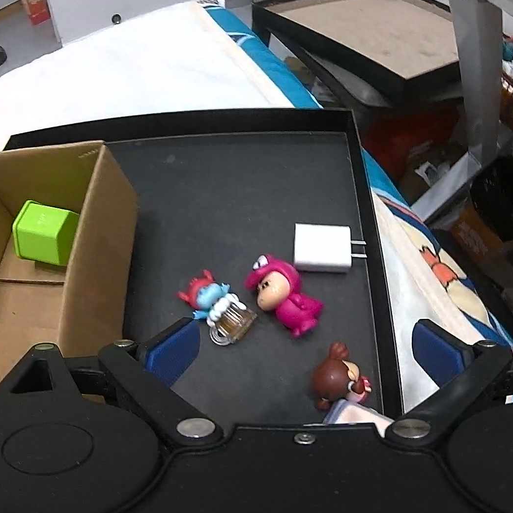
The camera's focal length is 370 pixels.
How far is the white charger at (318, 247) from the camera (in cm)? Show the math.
Physical size ~ 4.8 cm
Edges: (294, 247), (352, 249)
Size in the image = sqrt((352 - 294)**2 + (249 - 247)**2) = 58 px
Depth = focal length * physical size / size in the image = 370 * 4.8 / 58 = 30.6 cm
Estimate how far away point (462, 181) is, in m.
0.644
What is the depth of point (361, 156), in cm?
34.0
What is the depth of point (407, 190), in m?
0.755
